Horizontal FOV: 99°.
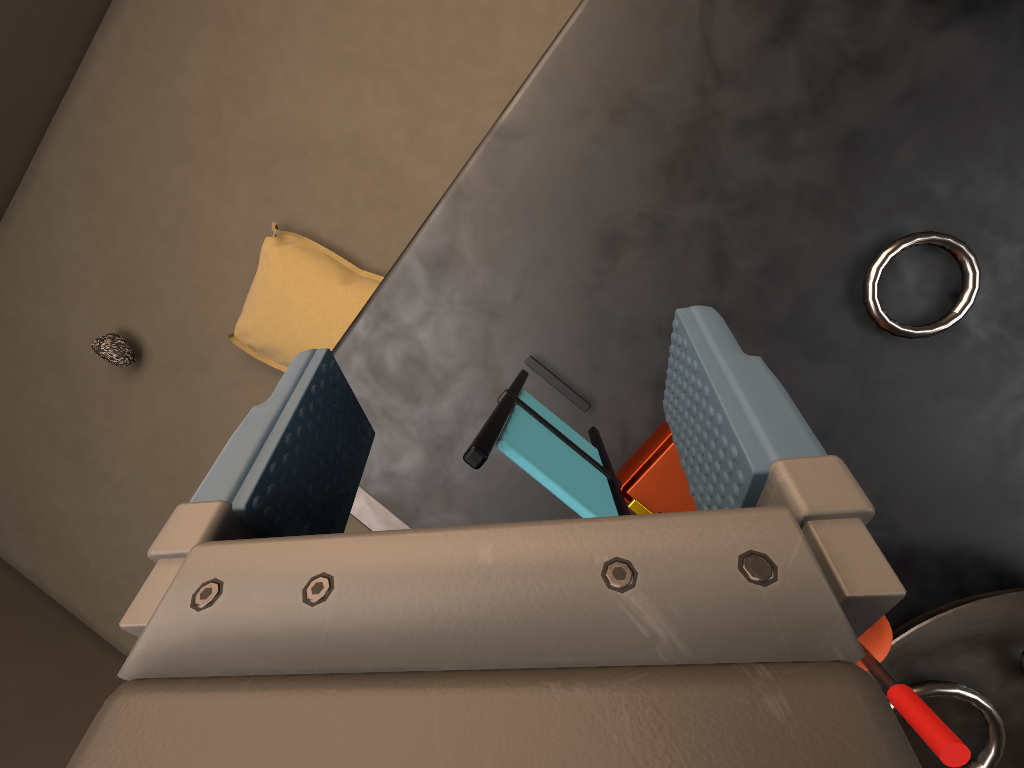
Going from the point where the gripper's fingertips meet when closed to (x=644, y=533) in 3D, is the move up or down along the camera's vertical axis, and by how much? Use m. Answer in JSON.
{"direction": "down", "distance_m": 0.023}

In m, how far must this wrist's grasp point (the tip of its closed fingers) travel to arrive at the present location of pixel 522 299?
0.40

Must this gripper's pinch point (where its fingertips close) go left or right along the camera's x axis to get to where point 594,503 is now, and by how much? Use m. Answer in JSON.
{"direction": "right", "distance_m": 0.041}

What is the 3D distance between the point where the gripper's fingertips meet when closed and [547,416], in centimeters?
17.7

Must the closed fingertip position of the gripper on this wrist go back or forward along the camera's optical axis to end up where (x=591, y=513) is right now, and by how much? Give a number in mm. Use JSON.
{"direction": "forward", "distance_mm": 63}

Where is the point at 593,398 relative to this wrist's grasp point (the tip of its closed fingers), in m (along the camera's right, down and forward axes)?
(0.101, 0.019, 0.398)

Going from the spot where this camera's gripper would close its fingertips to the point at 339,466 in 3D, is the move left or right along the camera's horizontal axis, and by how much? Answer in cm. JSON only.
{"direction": "left", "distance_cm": 4.6}

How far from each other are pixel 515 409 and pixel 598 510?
0.263ft

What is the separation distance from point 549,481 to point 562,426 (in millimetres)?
120

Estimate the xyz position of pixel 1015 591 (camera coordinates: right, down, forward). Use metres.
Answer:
(0.534, 0.220, 0.463)

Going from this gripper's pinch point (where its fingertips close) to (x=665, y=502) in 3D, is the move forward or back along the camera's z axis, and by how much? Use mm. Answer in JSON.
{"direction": "forward", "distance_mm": 347}

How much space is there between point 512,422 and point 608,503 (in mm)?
65

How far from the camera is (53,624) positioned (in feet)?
5.13

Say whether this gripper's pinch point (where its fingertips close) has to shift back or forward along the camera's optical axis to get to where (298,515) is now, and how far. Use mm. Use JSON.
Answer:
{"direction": "back", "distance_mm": 29}

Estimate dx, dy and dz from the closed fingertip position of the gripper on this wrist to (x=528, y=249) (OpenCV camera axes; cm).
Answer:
(2.1, -15.6, 38.0)

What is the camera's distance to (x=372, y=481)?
57.5cm

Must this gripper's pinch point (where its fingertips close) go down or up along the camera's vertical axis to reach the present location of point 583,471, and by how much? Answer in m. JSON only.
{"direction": "down", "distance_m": 0.051}

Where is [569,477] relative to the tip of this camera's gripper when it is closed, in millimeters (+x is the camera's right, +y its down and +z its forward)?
(30, 48, 85)

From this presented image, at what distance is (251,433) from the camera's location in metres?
0.10

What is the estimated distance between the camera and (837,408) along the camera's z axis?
503 millimetres
